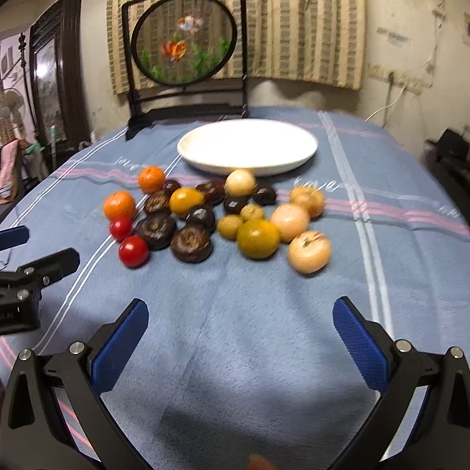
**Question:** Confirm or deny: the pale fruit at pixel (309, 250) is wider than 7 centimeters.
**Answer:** No.

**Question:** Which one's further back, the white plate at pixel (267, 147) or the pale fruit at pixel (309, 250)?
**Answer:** The white plate.

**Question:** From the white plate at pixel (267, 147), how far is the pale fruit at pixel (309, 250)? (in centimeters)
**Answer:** Around 28.9 centimeters.

